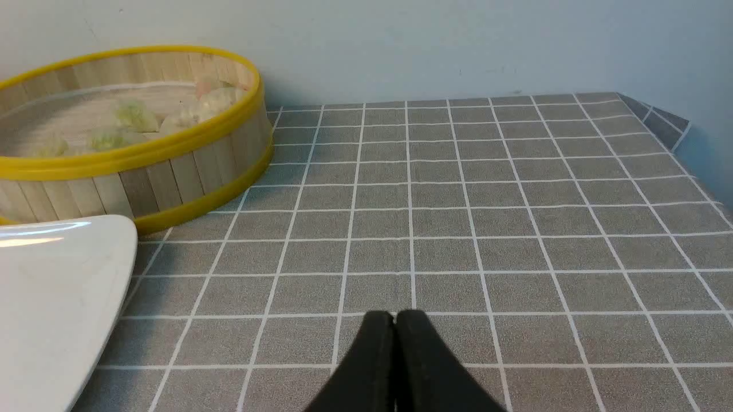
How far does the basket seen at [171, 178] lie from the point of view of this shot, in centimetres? ~38.9cm
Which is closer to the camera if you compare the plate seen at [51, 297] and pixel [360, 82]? the plate seen at [51, 297]
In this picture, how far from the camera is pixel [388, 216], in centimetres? ~41.1cm
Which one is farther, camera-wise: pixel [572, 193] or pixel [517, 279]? pixel [572, 193]
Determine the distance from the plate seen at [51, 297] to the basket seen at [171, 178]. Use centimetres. ~11.2cm
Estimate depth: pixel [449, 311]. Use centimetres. ~32.5cm
